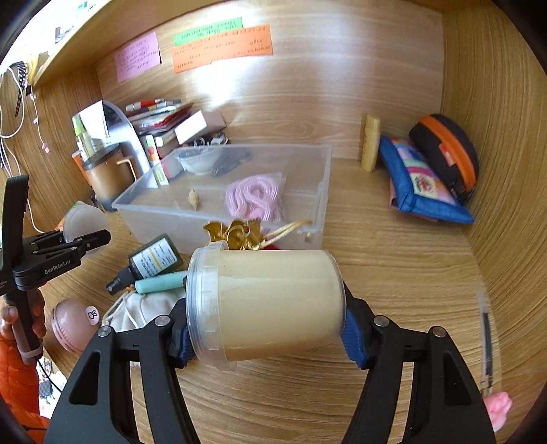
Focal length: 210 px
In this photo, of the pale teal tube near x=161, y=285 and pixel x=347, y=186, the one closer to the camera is the pale teal tube near x=161, y=285.
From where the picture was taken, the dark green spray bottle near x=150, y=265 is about 18.5 cm away.
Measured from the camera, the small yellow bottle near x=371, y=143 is 30.5 cm away.
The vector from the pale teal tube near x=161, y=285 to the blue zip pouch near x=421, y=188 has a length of 30.4 cm.
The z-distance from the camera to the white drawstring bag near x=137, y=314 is 13.6 cm.
